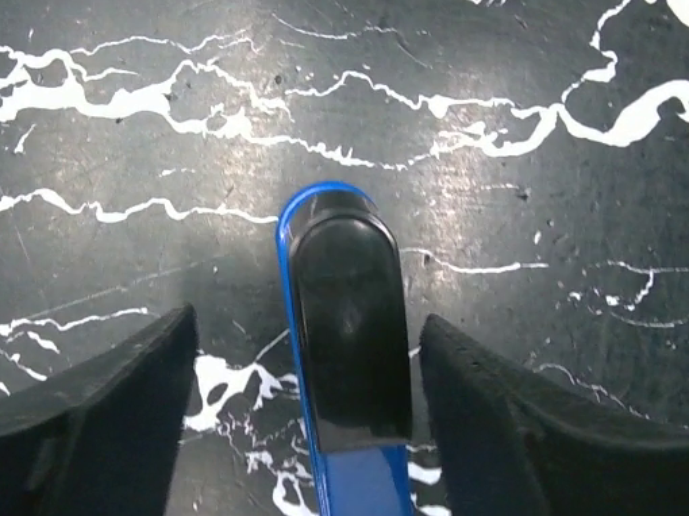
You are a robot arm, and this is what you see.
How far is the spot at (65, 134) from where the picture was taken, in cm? It's 17.4 cm away.
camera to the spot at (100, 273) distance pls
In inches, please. The depth is 7.0 in.
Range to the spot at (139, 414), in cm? Roughly 10.0 cm from the viewpoint.
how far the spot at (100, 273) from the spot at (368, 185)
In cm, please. About 9.8 cm apart.
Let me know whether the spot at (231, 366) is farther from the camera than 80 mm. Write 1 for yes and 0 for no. 1
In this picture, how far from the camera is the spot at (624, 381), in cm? Maybe 19.8 cm.
